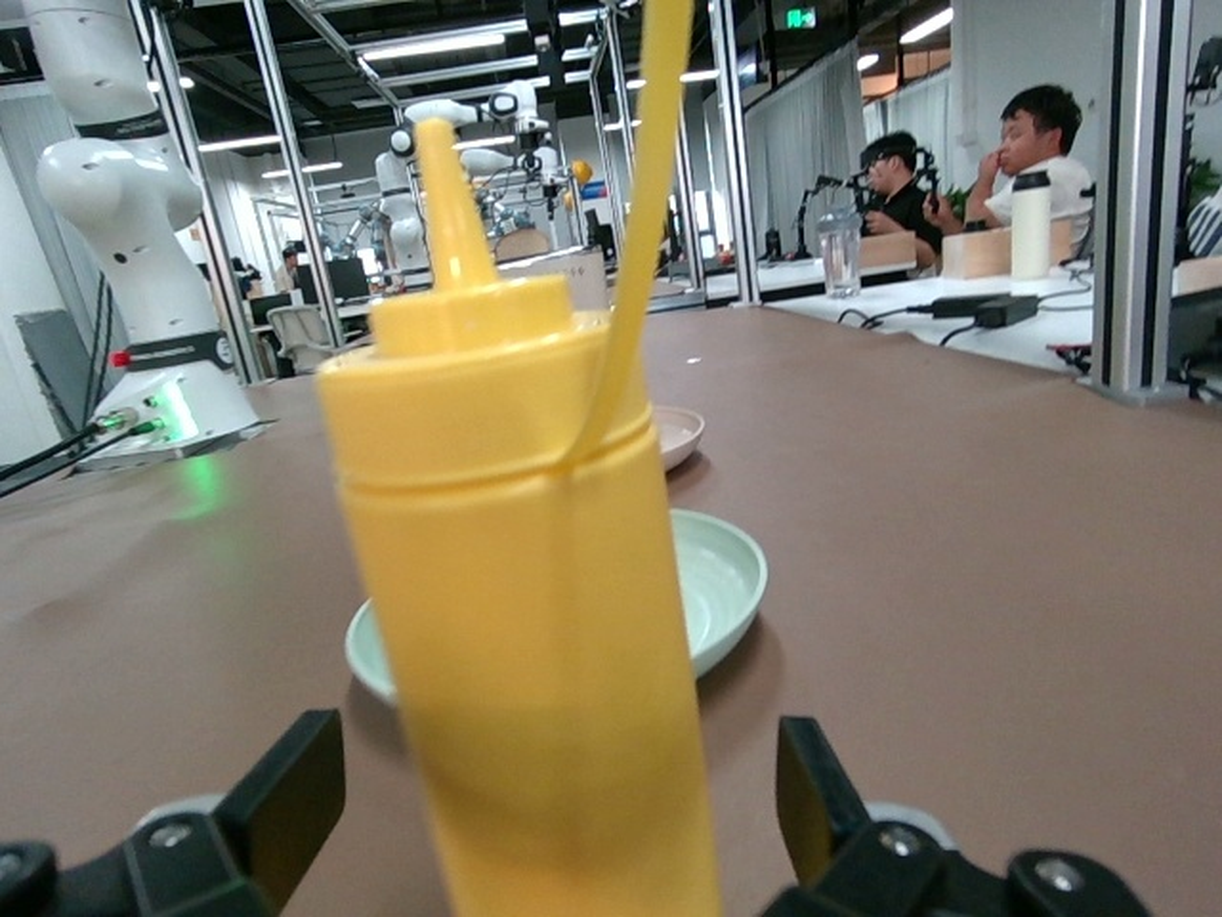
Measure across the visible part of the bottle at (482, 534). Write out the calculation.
True span ≈ 5.6 cm
Edges: (359, 558), (667, 500)
Span in pixels = √((667 − 359)² + (558 − 500)²) = 313 px
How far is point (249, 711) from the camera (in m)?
0.34
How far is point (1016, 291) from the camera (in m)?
1.36
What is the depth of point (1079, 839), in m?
0.20
